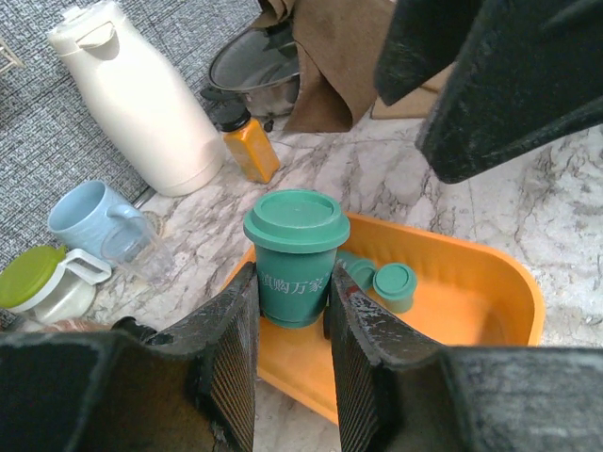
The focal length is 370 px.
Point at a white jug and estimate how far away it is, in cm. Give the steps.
Pixel: (133, 94)
Opposite edges: (99, 126), (173, 67)
Apparent size = sqrt((173 - 99)^2 + (126 - 67)^2) = 95 px
Real size ≈ 12.5 cm
Depth = focal length * real size / apparent size = 370 * 12.5 / 95 = 48.7 cm
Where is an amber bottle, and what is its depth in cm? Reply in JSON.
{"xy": [247, 145], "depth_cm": 46.7}
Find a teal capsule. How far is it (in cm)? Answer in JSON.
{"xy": [294, 255], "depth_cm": 11.8}
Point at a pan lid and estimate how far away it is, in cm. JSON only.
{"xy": [259, 61], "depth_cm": 65.6}
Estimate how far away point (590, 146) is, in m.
0.384
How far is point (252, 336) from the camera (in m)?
0.098
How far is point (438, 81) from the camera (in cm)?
50.7
